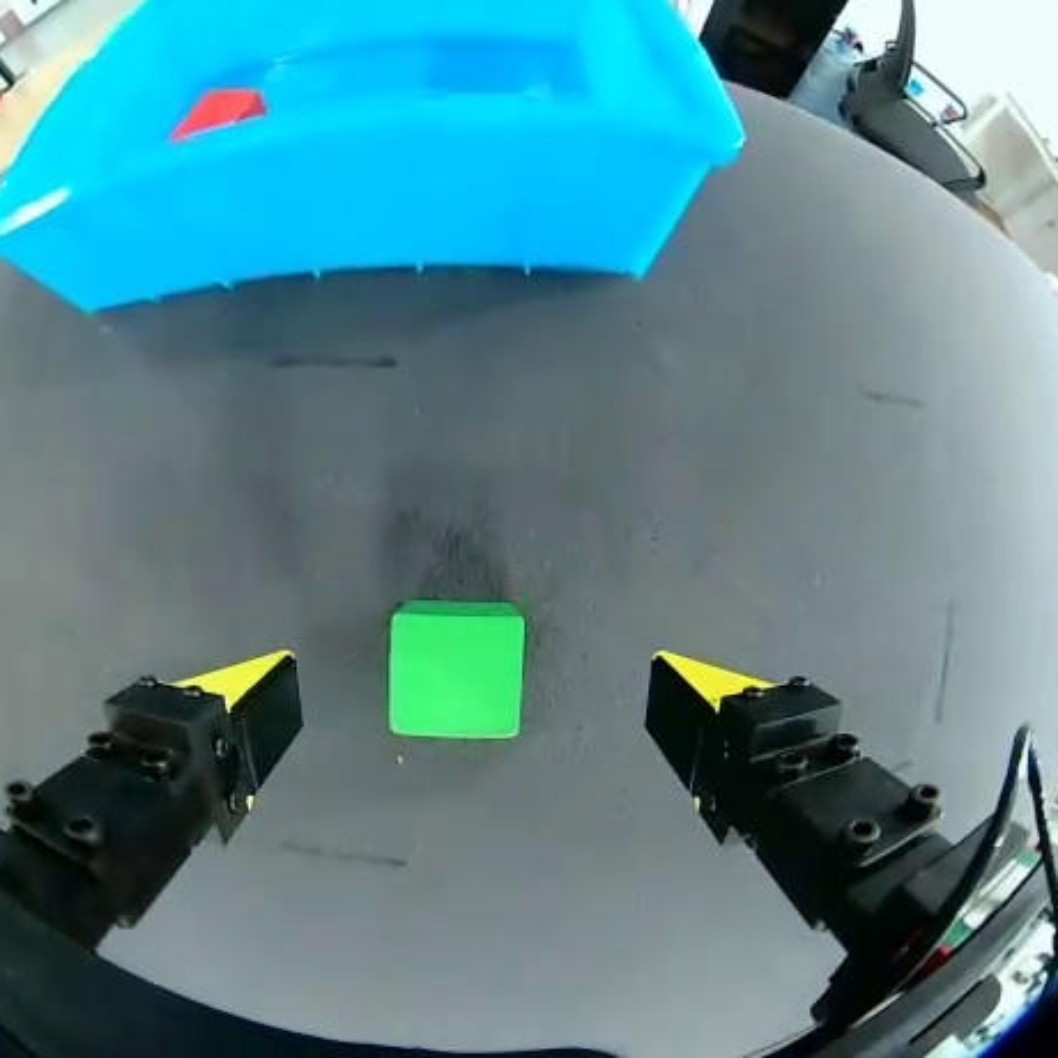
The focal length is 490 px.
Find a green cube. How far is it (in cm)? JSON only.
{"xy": [456, 672], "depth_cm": 9.6}
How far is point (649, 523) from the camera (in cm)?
13.1
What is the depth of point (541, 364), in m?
0.135
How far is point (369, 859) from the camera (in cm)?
11.5
